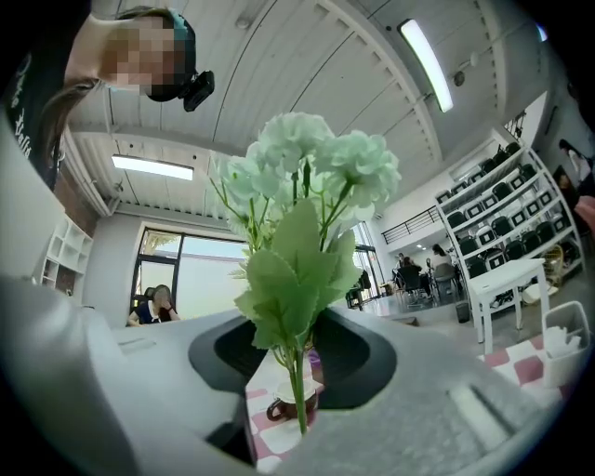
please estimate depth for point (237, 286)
Around 305.0 cm.
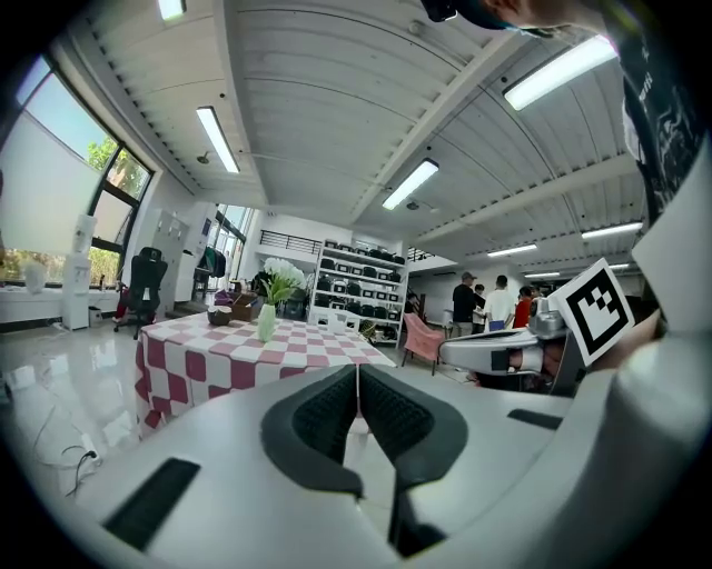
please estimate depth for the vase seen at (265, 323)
Around 50.4 cm.
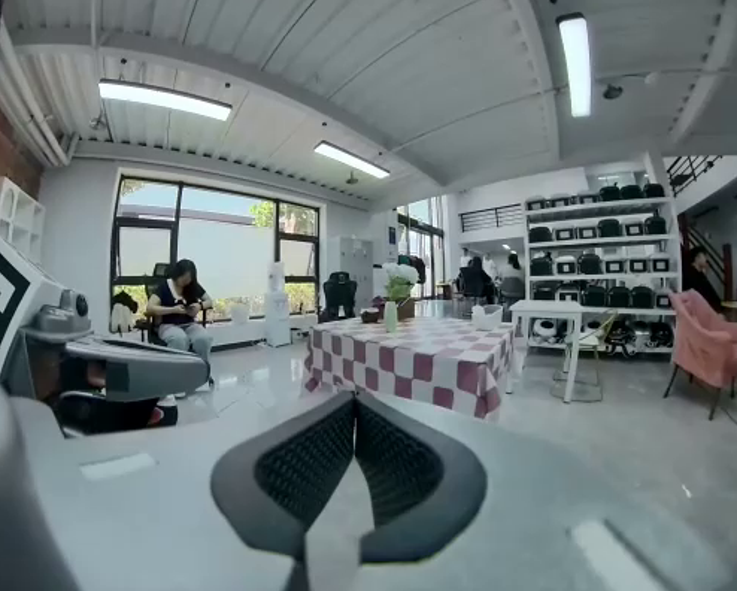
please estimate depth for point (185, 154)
Around 227.6 cm.
